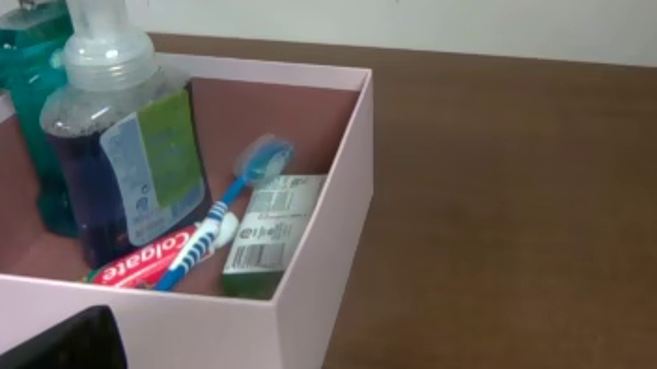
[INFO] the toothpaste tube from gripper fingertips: 272 millimetres
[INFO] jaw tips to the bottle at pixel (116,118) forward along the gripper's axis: 201 millimetres
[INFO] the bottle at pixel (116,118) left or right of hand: left
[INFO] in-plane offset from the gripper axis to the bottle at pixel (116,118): 149 millimetres left / 55 millimetres down
